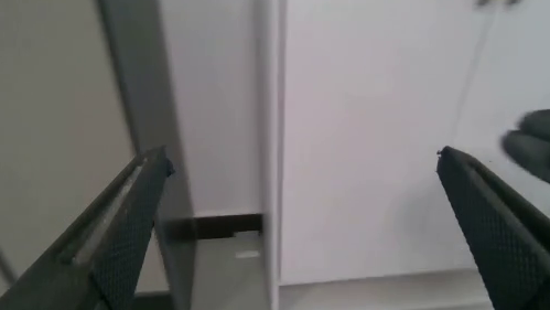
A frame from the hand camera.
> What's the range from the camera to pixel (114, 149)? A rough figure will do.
about 45 cm
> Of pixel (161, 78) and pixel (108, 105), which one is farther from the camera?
pixel (161, 78)
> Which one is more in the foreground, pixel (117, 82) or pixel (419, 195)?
pixel (117, 82)
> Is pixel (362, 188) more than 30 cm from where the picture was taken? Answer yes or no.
yes
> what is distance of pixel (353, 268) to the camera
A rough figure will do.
about 64 cm
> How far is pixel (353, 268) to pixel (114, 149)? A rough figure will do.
about 44 cm
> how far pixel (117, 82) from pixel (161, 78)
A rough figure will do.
about 19 cm
